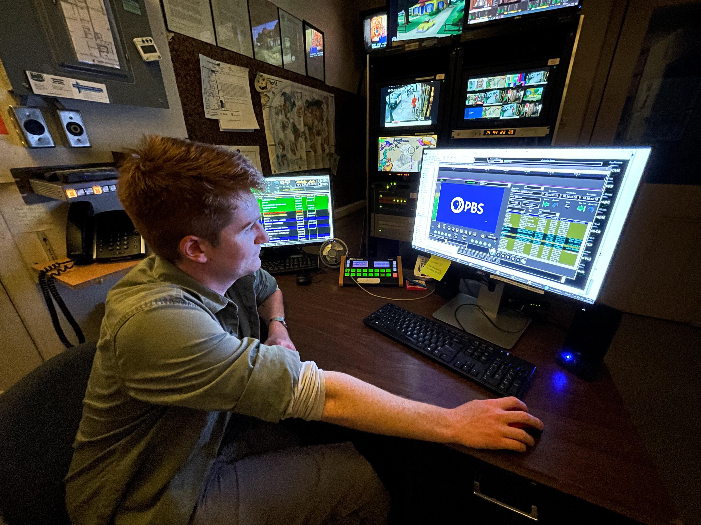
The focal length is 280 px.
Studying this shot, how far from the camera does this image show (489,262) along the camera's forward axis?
34.9 inches

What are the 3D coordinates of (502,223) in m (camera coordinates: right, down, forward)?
(0.45, -0.12, 0.83)

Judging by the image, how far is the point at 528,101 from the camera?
5.09 feet

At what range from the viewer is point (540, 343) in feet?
2.70

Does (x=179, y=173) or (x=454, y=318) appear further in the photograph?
(x=454, y=318)

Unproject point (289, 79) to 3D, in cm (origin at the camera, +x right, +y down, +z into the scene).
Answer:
(-37, -111, 172)

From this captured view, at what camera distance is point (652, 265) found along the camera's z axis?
2.19 m

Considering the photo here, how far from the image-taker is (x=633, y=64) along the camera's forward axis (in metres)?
1.96

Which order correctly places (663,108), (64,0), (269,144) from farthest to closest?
1. (663,108)
2. (269,144)
3. (64,0)

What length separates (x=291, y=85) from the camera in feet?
5.71

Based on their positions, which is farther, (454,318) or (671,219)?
(671,219)

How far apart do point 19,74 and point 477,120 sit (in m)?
1.92

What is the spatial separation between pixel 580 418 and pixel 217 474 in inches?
33.5

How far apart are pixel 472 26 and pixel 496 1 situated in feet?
0.45

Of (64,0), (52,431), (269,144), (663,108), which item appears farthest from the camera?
(663,108)

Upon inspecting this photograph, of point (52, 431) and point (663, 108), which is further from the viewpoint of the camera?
point (663, 108)

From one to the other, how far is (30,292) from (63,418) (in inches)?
23.3

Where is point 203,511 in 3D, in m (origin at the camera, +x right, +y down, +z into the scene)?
(-0.33, 0.56, 0.63)

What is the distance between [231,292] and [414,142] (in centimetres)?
150

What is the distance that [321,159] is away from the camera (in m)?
2.17

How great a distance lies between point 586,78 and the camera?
81.7 inches

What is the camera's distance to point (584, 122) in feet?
7.12

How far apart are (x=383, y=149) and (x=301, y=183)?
0.86 m
